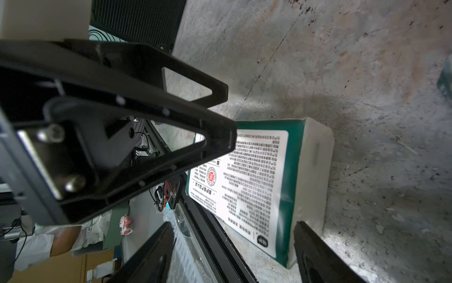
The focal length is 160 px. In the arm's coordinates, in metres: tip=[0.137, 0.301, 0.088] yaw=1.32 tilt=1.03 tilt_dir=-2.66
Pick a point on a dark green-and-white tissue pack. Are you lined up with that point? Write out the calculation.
Dark green-and-white tissue pack: pixel (269, 181)
Going straight down, the gripper lands at: (263, 221)
Gap right in the image ≈ 0.007 m
Gap up in the image ≈ 0.028 m
Image right, in the arm's axes = (cos(yaw), sin(yaw)) = (cos(1.32), sin(1.32)) = (0.248, 0.969)
Image up, in the arm's axes = (-sin(yaw), cos(yaw)) = (-0.969, 0.248)
Move = gap right × image right + gap up × image up = 0.007 × (0.248, 0.969) + 0.028 × (-0.969, 0.248) = (-0.025, 0.014) m
New position = tip + move = (0.137, 0.301) + (-0.025, 0.014) = (0.112, 0.315) m
Length of the move = √((-0.025)² + 0.014²) = 0.029 m
Lined up (within 0.02 m)? 0.029 ≥ 0.02, so no
